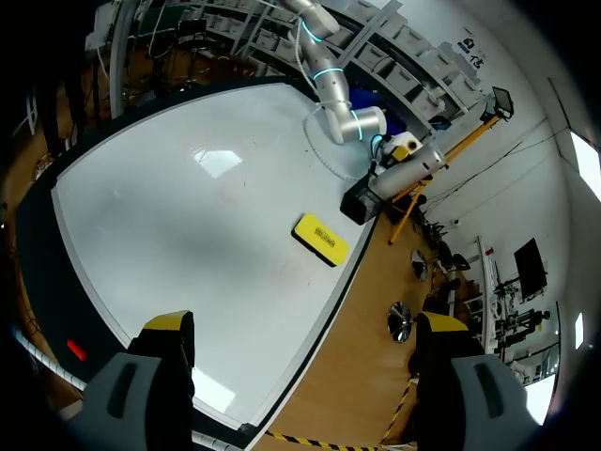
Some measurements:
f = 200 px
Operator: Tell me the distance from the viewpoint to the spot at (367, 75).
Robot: I'd say 1.492 m.
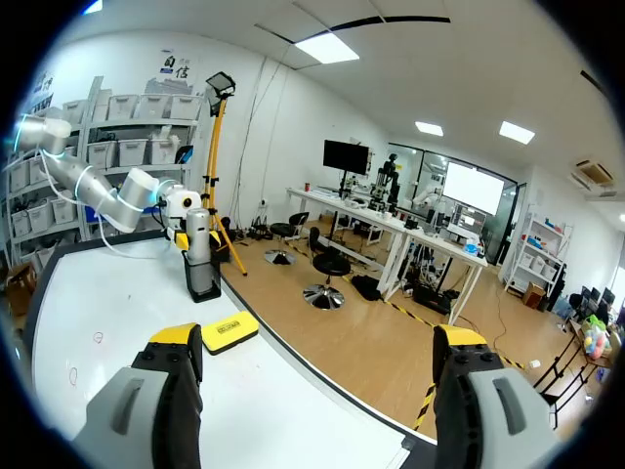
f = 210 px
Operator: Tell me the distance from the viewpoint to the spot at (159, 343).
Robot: I'd say 0.060 m.
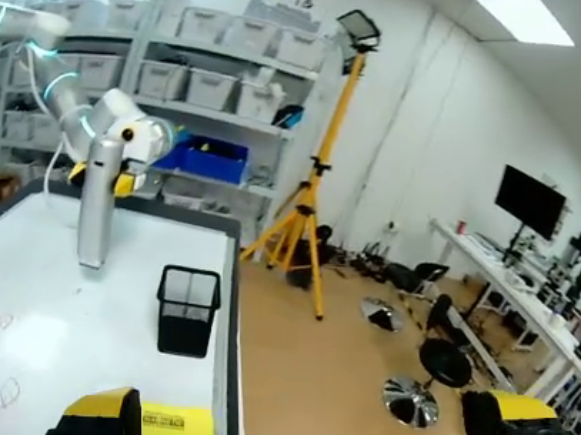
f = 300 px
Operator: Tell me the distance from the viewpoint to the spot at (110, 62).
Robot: I'd say 1.452 m.
